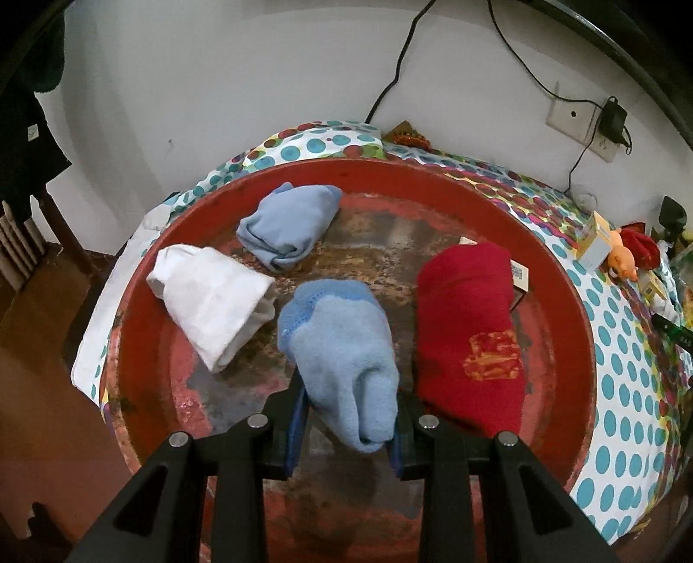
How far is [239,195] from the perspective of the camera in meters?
0.210

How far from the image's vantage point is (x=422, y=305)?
0.157 meters

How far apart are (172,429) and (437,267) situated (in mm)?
183

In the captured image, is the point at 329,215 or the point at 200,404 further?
the point at 329,215

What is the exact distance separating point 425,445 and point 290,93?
48.8 centimetres

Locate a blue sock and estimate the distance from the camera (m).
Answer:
[342, 347], 0.083 m

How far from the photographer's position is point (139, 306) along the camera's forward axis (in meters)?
0.135

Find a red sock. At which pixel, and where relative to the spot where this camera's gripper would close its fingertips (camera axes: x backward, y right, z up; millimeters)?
(470, 334), offset (13, 62, 18)

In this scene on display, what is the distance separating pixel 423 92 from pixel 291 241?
346 millimetres

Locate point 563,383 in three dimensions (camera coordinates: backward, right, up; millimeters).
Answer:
(-134, 158, -60)

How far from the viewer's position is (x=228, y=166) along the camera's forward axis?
43.0 centimetres

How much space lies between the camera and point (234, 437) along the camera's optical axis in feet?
0.216

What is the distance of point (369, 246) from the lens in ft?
0.704

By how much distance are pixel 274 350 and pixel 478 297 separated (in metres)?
0.121

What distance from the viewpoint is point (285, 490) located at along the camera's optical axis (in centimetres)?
10.8

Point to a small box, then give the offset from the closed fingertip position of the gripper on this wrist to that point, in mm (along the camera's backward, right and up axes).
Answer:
(520, 282), offset (-30, 128, 47)

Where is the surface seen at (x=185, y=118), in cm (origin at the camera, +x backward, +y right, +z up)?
(-38.9, -32.9, 37.8)

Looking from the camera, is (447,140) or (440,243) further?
(447,140)

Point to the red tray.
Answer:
[576,312]

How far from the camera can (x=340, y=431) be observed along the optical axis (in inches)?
3.09

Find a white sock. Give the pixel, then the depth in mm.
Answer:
[208,295], 125 mm

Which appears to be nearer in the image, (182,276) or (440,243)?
(182,276)
